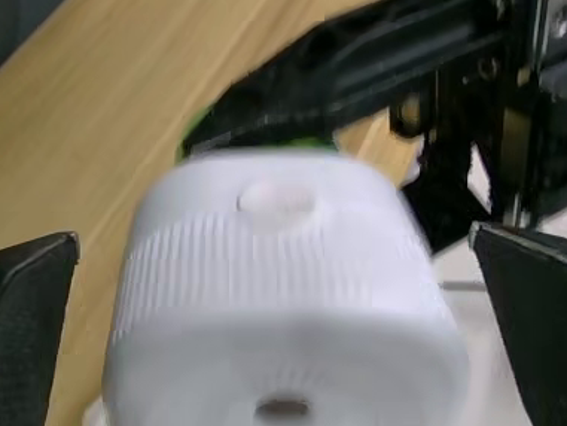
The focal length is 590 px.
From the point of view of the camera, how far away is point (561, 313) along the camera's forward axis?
0.265 ft

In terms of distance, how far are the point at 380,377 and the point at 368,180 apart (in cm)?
3.1

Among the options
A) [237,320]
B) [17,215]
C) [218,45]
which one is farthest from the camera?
[218,45]

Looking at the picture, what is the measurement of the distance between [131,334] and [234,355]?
1.4 centimetres

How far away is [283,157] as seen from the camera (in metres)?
0.10

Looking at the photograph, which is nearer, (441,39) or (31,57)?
(441,39)

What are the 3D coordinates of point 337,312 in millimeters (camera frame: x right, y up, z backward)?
(7, -13, -77)

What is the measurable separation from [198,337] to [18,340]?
0.02m

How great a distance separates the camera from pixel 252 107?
110mm

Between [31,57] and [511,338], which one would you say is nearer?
[511,338]

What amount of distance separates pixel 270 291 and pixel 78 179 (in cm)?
29.9

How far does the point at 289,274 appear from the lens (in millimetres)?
80

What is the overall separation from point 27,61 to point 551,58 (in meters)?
0.30

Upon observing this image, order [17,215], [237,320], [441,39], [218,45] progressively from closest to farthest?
[237,320] → [441,39] → [17,215] → [218,45]

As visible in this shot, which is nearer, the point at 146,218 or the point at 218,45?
the point at 146,218

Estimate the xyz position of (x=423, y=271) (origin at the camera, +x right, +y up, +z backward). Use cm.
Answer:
(2.0, -0.9, -8.8)

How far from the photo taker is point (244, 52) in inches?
17.03

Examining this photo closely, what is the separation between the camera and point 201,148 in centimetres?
11.1

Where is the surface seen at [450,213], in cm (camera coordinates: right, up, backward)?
(4.5, 0.0, -16.1)

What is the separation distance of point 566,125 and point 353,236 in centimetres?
6.5

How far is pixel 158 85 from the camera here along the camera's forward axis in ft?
1.26

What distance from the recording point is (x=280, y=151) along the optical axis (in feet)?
0.36

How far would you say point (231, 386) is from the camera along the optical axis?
83 mm
